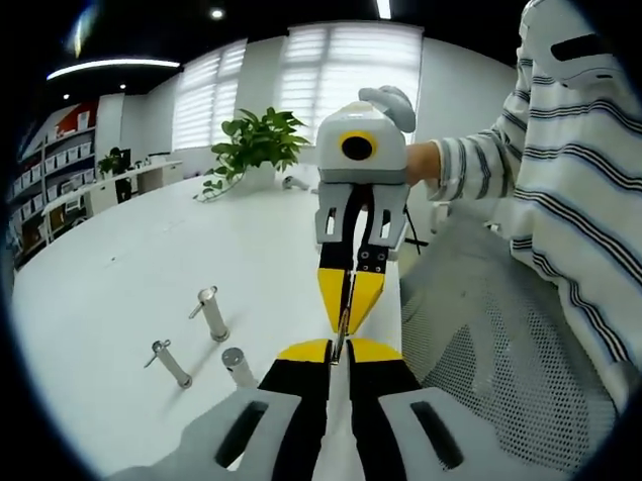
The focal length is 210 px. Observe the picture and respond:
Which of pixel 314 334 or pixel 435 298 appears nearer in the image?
pixel 314 334

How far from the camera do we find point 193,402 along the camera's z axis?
0.450 ft

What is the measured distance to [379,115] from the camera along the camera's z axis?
0.434 ft

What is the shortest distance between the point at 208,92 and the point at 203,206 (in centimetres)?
332.9

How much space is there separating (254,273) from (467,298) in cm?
32.7

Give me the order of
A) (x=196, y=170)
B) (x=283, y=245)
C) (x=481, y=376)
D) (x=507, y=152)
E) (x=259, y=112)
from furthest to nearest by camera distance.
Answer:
1. (x=196, y=170)
2. (x=259, y=112)
3. (x=283, y=245)
4. (x=507, y=152)
5. (x=481, y=376)

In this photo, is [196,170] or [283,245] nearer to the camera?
[283,245]

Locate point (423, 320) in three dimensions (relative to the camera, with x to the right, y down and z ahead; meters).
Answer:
(0.142, 0.113, 0.262)

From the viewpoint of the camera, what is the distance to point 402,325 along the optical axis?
0.284 metres

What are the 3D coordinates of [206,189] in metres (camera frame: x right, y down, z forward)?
(-0.410, -0.183, 0.675)

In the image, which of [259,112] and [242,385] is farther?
[259,112]

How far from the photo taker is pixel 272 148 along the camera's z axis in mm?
784

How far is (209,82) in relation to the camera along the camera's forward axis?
246.6 centimetres

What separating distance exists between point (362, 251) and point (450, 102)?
2563 mm

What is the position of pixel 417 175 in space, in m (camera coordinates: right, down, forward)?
(0.104, -0.072, 0.211)

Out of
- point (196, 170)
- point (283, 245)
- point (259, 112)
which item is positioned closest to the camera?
point (283, 245)

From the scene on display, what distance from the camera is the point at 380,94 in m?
0.142

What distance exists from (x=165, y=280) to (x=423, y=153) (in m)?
0.431

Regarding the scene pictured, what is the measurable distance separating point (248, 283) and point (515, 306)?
363mm

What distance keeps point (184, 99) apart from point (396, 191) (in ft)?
14.633

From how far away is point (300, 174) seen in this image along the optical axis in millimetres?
1345

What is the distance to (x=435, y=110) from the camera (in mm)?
1792

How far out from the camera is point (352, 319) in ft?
0.458
